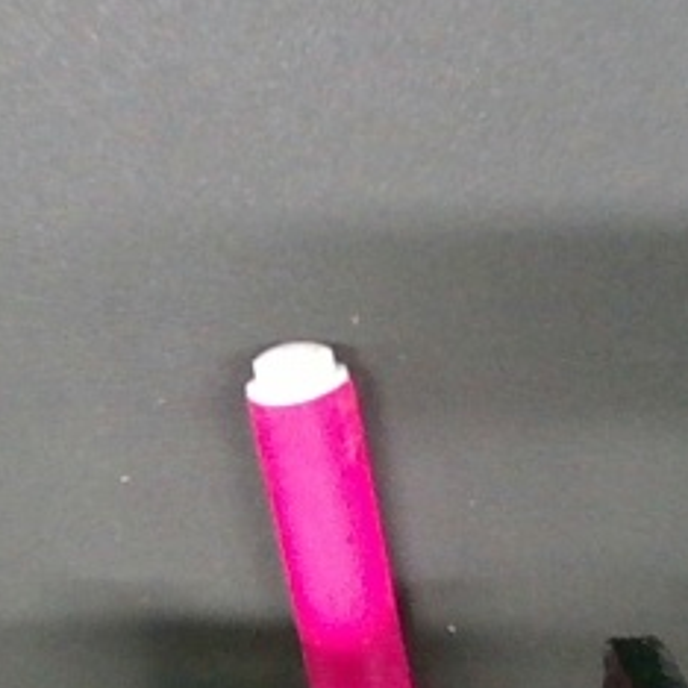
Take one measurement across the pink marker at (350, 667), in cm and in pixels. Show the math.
Physical size ≈ 1.5 cm
Edge pixels: (306, 676), (407, 656)
Apparent size = √((407 − 306)² + (676 − 656)²) = 103 px
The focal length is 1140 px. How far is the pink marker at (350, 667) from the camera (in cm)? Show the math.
Distance from the camera = focal length × physical size / apparent size = 1140 × 1.5 / 103 = 16.6 cm
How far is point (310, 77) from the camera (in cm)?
16.4
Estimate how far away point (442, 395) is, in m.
0.173
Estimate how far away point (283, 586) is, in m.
0.181
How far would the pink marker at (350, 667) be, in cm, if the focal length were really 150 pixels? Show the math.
Distance from the camera = focal length × physical size / apparent size = 150 × 1.5 / 103 = 2.2 cm
